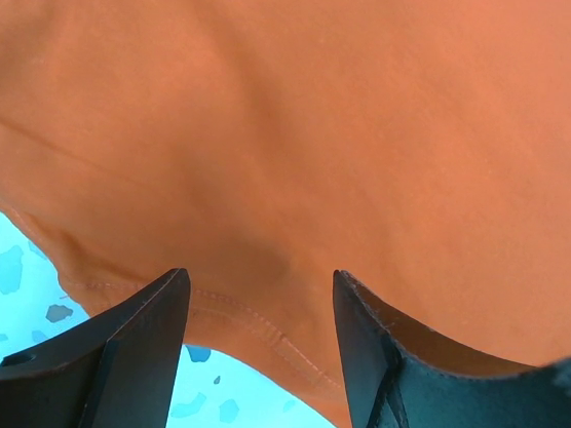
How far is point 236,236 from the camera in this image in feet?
0.61

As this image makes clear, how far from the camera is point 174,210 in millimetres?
176

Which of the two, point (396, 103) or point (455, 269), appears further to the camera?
point (455, 269)

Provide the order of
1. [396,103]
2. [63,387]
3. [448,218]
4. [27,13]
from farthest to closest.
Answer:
[448,218] → [396,103] → [27,13] → [63,387]

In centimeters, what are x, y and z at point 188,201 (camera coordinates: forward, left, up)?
(17.6, 4.3, 0.5)

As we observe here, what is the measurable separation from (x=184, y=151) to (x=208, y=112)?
0.065ft

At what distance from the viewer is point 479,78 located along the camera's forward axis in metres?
0.19

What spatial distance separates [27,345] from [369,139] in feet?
0.60

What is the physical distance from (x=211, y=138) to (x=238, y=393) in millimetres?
130

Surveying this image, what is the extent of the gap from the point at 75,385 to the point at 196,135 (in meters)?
0.12

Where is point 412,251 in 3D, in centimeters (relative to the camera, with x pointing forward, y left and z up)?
(20.6, -6.5, -1.9)

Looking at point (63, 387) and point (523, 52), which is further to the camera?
point (523, 52)

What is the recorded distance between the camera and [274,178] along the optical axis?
0.598 ft

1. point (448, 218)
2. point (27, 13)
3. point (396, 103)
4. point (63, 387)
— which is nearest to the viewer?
point (63, 387)

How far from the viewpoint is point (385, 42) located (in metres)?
0.18

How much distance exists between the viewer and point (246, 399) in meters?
0.21

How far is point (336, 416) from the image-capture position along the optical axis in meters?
0.22

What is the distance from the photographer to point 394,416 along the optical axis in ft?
0.24

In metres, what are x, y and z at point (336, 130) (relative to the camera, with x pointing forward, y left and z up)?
(0.183, -0.023, 0.038)

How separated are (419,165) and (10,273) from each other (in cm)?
19.1

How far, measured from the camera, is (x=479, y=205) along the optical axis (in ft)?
0.68

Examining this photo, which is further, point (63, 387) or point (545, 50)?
point (545, 50)

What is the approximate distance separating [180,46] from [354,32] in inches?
2.96
